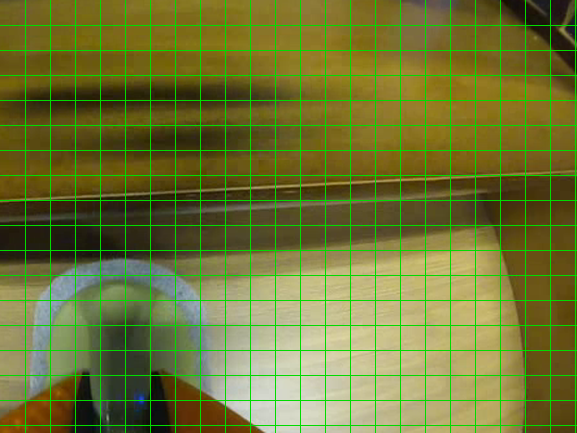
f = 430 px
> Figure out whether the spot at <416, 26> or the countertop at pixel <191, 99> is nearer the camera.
the countertop at pixel <191, 99>
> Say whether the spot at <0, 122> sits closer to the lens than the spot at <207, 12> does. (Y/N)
Y
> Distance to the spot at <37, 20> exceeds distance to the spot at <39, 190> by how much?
32 millimetres
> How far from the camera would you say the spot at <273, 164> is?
110 millimetres
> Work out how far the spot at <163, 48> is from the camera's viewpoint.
125 millimetres
